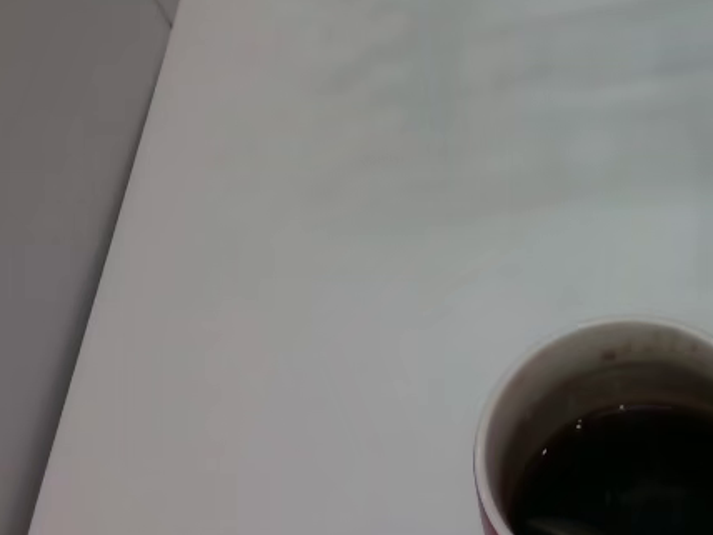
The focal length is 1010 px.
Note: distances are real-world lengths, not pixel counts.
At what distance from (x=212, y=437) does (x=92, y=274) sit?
0.402ft

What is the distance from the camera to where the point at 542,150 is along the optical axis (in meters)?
0.445

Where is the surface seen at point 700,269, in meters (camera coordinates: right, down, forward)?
(0.131, 0.001, 0.382)

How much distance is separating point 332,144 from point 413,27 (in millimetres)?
85

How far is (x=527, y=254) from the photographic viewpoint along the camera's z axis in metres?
0.414

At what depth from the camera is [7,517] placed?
0.414m

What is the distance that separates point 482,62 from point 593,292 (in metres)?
0.154

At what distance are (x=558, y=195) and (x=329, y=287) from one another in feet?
0.348

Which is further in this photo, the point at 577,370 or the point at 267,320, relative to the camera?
the point at 267,320

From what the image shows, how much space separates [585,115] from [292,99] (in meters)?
0.156

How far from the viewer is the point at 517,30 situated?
50.0 cm

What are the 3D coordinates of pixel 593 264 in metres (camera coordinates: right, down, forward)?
(0.094, -0.001, 0.400)

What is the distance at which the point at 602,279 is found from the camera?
0.394 metres

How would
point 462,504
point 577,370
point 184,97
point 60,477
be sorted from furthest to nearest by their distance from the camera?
point 184,97
point 60,477
point 462,504
point 577,370

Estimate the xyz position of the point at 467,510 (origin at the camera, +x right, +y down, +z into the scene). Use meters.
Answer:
(0.039, 0.084, 0.356)

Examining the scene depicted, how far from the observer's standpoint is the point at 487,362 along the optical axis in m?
0.389

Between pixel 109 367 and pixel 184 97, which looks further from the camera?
pixel 184 97

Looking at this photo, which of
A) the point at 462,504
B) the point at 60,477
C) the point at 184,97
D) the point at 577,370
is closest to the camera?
the point at 577,370

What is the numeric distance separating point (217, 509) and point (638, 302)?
177 mm

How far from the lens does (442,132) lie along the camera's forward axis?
1.553ft

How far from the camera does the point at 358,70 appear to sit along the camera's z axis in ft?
1.710

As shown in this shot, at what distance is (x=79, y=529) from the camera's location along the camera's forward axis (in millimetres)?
405

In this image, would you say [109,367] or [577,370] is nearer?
[577,370]
